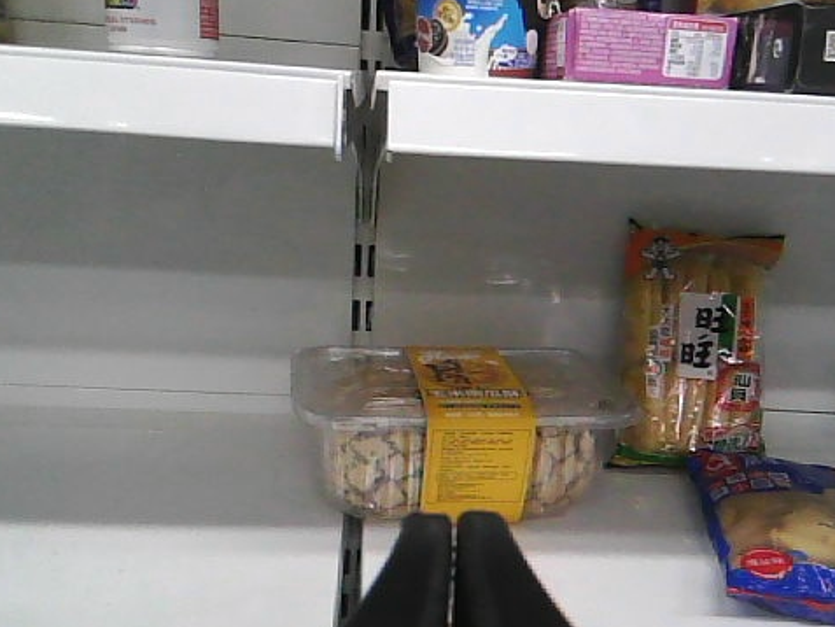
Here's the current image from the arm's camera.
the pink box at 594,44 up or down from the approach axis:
up
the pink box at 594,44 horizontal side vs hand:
right
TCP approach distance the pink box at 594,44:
357 mm
